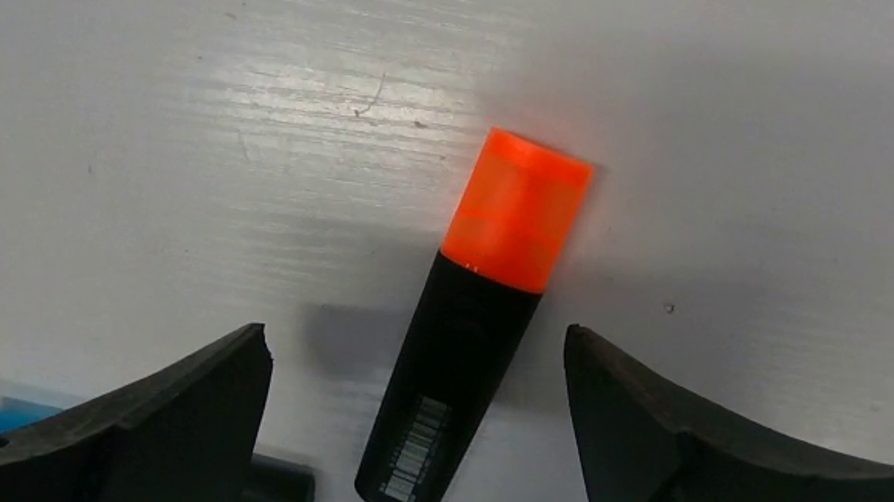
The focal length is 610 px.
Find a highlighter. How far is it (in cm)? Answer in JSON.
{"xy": [523, 197], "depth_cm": 13.7}
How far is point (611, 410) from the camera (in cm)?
10.8
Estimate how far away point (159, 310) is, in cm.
17.1
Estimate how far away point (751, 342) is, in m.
0.152
